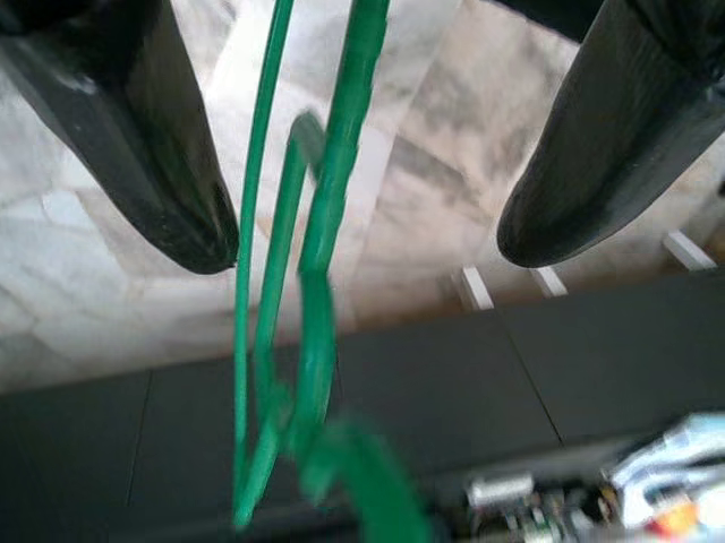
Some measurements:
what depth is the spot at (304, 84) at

0.791 metres

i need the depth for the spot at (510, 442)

0.799 metres

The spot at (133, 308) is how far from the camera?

1.094 metres

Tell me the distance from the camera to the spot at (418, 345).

0.920 metres

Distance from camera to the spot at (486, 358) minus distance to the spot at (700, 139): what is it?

0.828 metres

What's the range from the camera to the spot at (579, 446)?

0.787 metres

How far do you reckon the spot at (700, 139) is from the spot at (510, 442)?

0.823 metres

